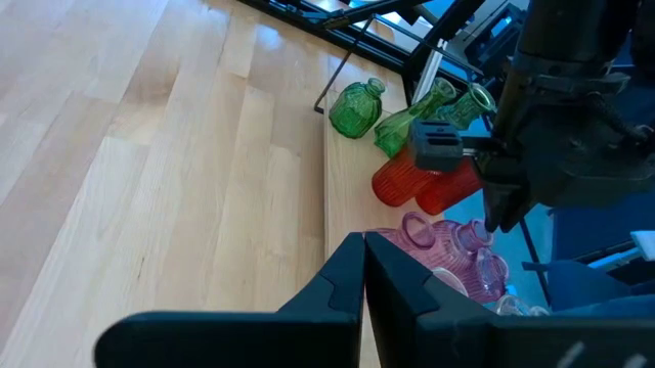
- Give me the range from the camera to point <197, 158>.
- The range from the camera to point <197, 158> is 0.406 m.
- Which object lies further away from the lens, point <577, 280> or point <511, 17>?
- Of point <577, 280> and point <511, 17>, the one sitting further away is point <511, 17>.
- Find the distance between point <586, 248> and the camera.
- The camera sees point <586, 248> at a depth of 1.994 m.
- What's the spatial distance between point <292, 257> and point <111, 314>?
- From point <292, 257> to point <111, 314> it is 0.189 m.
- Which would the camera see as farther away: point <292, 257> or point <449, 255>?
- Between point <292, 257> and point <449, 255>, the more distant from the lens is point <292, 257>.
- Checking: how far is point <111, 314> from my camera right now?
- Seen from the camera, point <111, 314> lies at a depth of 0.293 m.
